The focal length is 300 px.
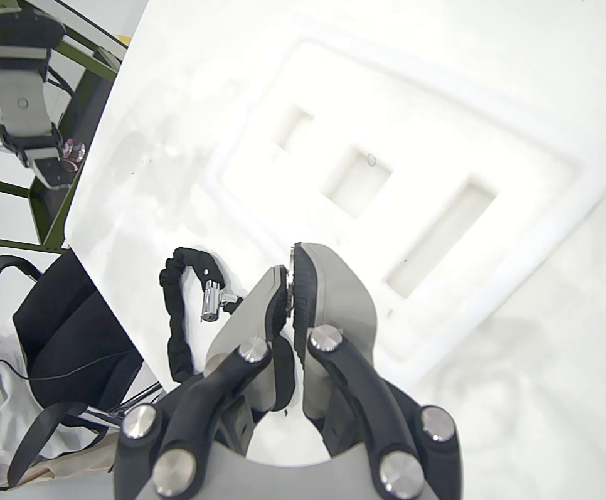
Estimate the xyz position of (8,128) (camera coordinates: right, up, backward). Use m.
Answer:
(-0.268, 0.112, -0.257)

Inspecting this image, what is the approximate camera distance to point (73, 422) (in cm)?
65.1

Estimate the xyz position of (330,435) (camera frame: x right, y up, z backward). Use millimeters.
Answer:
(7, -52, -81)

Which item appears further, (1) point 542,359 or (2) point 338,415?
(1) point 542,359

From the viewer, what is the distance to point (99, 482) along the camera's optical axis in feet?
1.372

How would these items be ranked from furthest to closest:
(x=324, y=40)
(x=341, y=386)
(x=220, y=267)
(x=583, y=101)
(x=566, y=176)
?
1. (x=220, y=267)
2. (x=324, y=40)
3. (x=583, y=101)
4. (x=566, y=176)
5. (x=341, y=386)

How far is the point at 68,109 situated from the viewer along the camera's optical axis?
42.45 inches

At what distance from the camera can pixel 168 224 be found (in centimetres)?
43.8

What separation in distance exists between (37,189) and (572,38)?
5.170 feet

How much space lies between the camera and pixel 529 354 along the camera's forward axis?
0.205m

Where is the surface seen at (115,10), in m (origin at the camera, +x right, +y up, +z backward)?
(-1.391, 1.772, -2.152)

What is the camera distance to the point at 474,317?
0.656 ft

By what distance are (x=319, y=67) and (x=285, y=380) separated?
31.1 cm

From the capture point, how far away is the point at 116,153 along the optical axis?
53.7 centimetres

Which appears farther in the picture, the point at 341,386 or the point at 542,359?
the point at 542,359

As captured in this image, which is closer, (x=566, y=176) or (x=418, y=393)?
(x=566, y=176)

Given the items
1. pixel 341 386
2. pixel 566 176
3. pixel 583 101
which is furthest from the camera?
pixel 583 101

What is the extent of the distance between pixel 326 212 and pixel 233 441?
0.216m

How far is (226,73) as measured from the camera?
41.2 centimetres

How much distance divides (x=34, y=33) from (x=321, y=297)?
1.076 ft

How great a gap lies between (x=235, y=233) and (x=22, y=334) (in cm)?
74.3

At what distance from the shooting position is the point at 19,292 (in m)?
2.173

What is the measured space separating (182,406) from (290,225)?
0.227 meters
